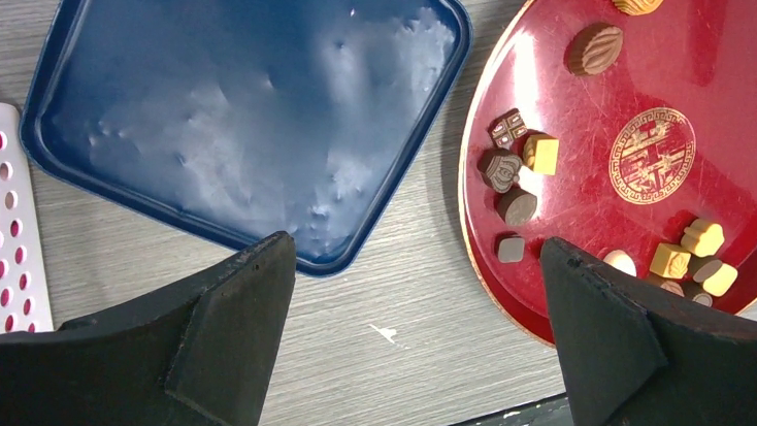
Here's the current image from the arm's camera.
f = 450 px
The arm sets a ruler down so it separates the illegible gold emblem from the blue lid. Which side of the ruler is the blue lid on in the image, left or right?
Left
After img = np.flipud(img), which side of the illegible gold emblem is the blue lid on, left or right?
Left
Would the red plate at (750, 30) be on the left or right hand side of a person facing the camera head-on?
Left
